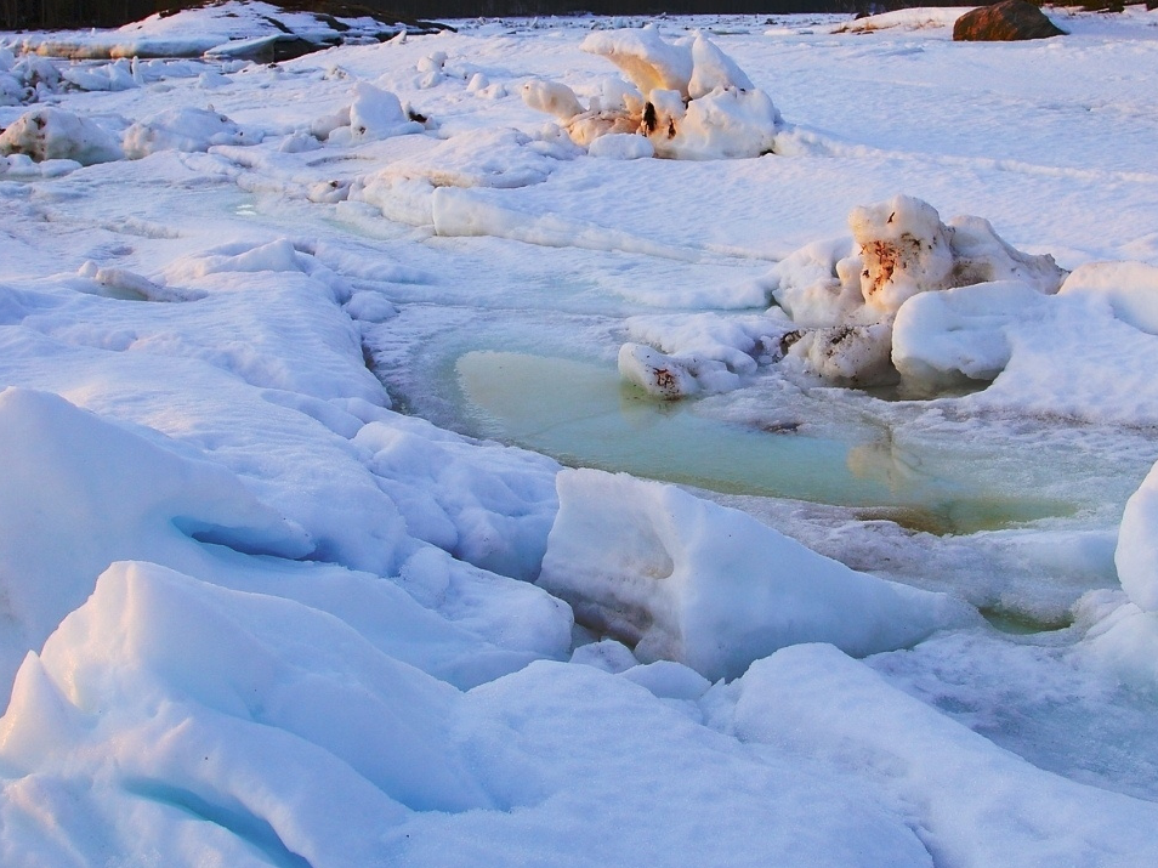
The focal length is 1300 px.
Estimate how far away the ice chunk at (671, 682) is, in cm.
332.0
